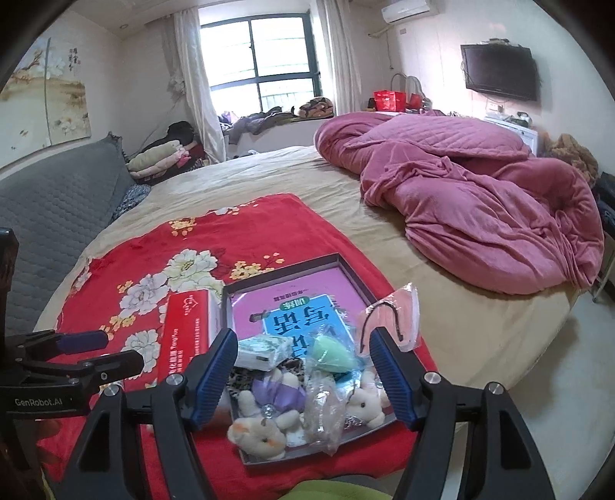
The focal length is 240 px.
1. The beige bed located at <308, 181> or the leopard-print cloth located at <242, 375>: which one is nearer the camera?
the leopard-print cloth
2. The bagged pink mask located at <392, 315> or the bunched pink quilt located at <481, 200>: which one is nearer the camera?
the bagged pink mask
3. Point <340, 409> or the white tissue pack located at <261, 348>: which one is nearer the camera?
point <340, 409>
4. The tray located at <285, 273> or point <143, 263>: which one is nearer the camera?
the tray located at <285, 273>
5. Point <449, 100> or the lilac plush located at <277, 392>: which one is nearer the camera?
the lilac plush located at <277, 392>
